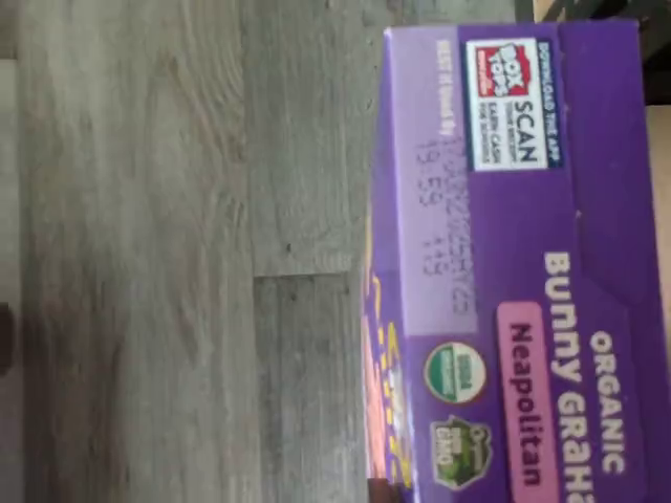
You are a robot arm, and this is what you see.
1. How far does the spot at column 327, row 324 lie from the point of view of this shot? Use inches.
21.2 inches
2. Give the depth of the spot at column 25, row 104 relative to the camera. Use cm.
55.0 centimeters
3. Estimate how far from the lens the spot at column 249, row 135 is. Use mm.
550 millimeters
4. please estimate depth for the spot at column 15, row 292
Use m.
0.539 meters
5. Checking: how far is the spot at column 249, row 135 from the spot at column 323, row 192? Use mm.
82 millimeters
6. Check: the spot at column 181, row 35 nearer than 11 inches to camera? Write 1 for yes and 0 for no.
0
